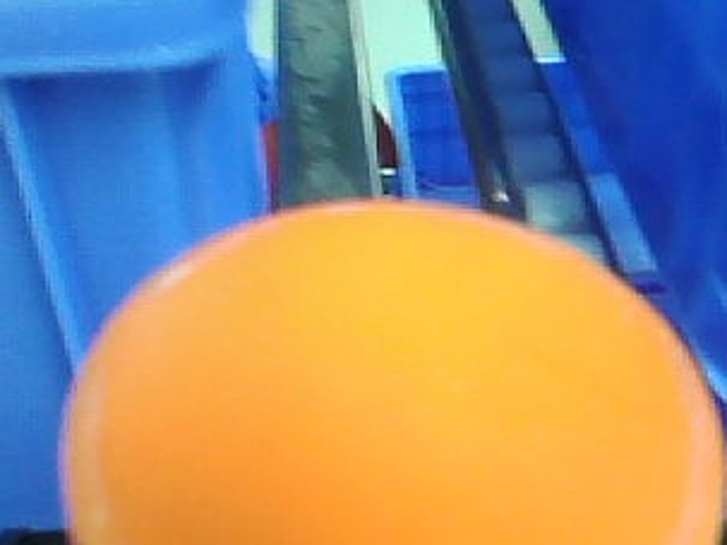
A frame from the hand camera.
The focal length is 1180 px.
What's the length of the vector from the surface at (574, 493) to the surface at (315, 294)? [mm] -> 23
depth of the orange-topped cylinder near (397, 438)
[mm] -> 78
The surface at (325, 159) and the surface at (245, 390): which is further from the camera? -> surface at (325, 159)
Figure out whether the surface at (373, 325) or the surface at (685, 322) is nearer the camera. -> surface at (373, 325)
Report the depth value at the surface at (574, 493). [mm] -> 76
How far back from the lens is the surface at (293, 344)? [mm] -> 83
